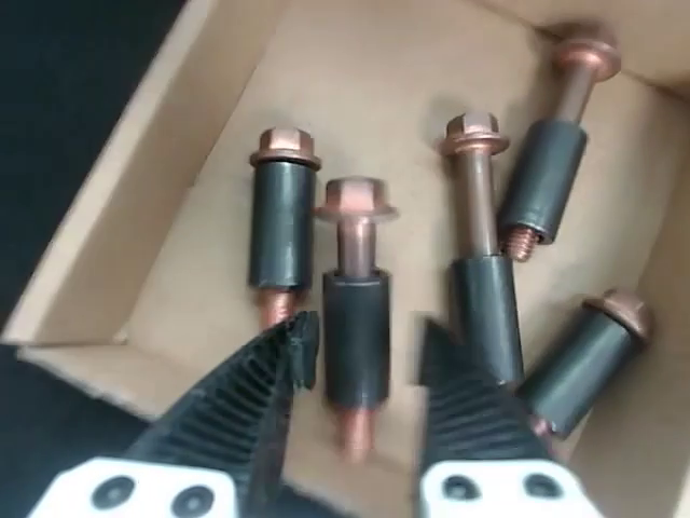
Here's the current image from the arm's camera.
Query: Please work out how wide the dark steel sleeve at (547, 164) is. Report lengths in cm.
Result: 1.6
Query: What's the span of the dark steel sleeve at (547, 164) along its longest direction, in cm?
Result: 3.2
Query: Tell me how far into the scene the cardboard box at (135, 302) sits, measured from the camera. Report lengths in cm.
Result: 14.1
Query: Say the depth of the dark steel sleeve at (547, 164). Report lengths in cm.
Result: 13.6
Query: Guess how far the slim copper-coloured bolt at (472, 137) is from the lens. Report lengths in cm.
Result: 13.7
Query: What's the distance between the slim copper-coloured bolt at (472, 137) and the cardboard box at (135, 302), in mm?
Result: 107
